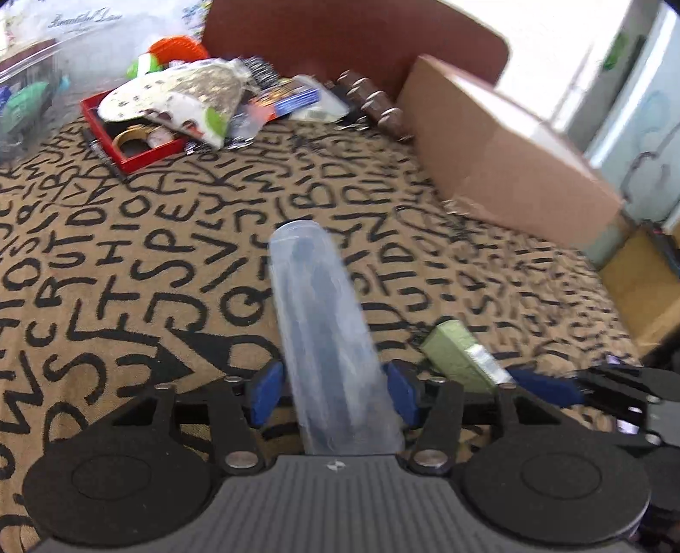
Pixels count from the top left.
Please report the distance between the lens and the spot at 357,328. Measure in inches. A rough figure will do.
6 in
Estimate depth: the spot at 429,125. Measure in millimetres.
369 mm
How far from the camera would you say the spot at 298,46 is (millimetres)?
394 mm
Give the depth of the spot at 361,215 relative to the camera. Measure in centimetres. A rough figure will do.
28 cm
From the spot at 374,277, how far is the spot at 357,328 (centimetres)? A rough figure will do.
9 cm
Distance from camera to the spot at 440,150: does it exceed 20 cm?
yes
